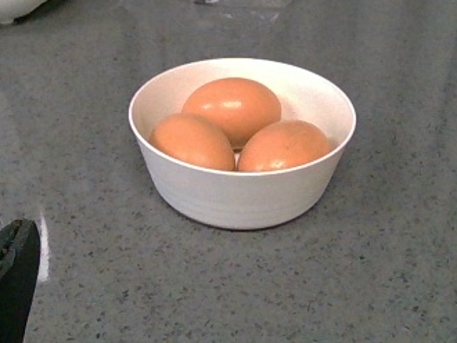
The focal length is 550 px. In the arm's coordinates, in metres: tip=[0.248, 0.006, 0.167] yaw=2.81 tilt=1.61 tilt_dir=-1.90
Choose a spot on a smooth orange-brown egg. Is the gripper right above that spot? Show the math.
Smooth orange-brown egg: pixel (288, 143)
Going straight down, the gripper lands: below the picture
Error right in the picture ≈ 0.028 m
Error up in the picture ≈ 0.151 m
Picture right, in the arm's axes = (cos(yaw), sin(yaw)) = (cos(2.81), sin(2.81)) = (-0.946, 0.326)
Picture up, in the arm's axes = (-sin(yaw), cos(yaw)) = (-0.326, -0.946)
Move = error right · picture right + error up · picture up = 0.028 · (-0.946, 0.326) + 0.151 · (-0.326, -0.946) = (-0.076, -0.134) m
Target = tip + move = (0.248, 0.006) + (-0.076, -0.134) = (0.172, -0.128) m
Length of the move = √((-0.076)² + (-0.134)²) = 0.154 m
Lined up (within 0.02 m)? 0.154 ≥ 0.02, so no
